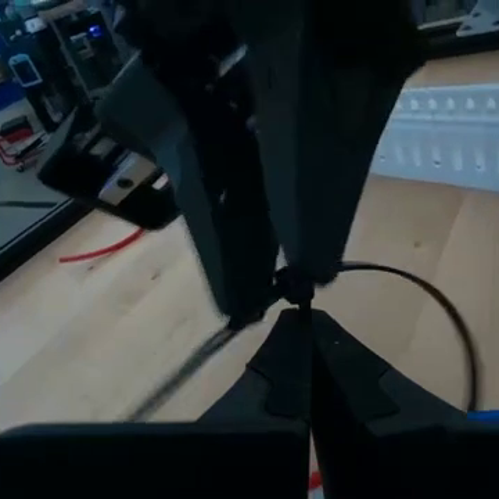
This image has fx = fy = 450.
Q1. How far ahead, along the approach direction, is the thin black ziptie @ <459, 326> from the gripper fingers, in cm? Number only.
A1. 8.3

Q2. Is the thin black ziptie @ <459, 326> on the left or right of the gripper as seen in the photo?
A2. right

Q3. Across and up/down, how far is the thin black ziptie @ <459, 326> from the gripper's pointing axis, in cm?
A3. right by 7.5 / down by 4.5

